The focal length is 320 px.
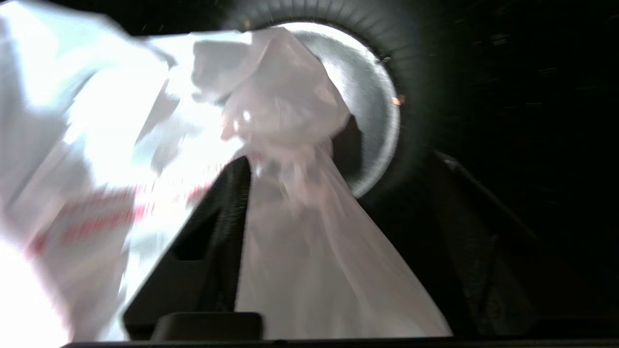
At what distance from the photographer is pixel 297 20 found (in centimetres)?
29.5

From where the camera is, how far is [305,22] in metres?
0.296

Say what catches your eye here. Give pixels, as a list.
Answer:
- new bag (289, 125)

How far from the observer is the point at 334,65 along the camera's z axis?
30.2cm

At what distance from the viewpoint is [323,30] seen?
29.5 cm
